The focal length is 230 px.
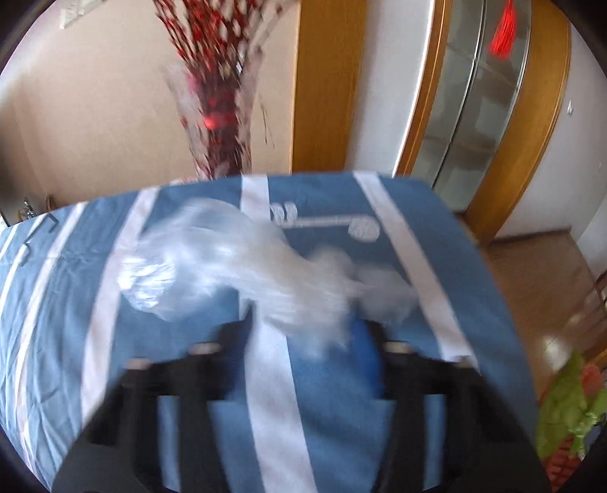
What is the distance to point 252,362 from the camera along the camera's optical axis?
0.415 feet

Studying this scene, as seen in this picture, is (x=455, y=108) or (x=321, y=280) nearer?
(x=321, y=280)

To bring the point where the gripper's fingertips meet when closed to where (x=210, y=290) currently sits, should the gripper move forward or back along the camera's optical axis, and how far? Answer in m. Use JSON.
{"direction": "forward", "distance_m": 0.026}

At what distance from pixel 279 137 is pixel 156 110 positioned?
35.8 cm

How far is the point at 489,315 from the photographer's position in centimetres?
15.2

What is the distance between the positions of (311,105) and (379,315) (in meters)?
0.55

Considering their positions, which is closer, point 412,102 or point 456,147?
point 412,102

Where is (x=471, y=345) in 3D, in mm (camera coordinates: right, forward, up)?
(133, 135, -76)

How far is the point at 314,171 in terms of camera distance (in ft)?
2.23

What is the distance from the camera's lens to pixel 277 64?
430 millimetres

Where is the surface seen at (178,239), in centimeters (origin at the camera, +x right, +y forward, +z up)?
(-10.3, 17.6, 0.7)

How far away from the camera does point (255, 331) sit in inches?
5.53

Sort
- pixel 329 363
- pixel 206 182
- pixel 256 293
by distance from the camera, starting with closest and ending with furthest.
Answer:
pixel 329 363 → pixel 256 293 → pixel 206 182

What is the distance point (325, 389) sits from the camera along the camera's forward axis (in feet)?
0.39

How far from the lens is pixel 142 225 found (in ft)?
0.64

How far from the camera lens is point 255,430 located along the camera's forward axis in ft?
0.32

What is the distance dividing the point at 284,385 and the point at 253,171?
0.64 metres

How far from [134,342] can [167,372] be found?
8.4 centimetres

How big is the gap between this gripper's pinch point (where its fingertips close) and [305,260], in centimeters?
5.2

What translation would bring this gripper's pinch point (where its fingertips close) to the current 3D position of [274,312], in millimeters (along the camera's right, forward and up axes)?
(-18, 18, -7)

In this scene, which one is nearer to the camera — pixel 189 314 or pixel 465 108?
pixel 189 314

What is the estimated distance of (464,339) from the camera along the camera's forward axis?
0.455ft

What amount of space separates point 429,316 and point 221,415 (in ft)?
0.52

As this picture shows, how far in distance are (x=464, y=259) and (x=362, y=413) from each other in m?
0.17

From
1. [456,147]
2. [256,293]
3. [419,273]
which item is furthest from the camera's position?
[456,147]

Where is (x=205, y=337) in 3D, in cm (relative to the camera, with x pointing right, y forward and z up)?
(-6.2, 13.4, -5.7)

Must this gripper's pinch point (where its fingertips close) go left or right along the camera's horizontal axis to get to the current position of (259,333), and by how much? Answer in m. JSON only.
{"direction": "left", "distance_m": 0.027}
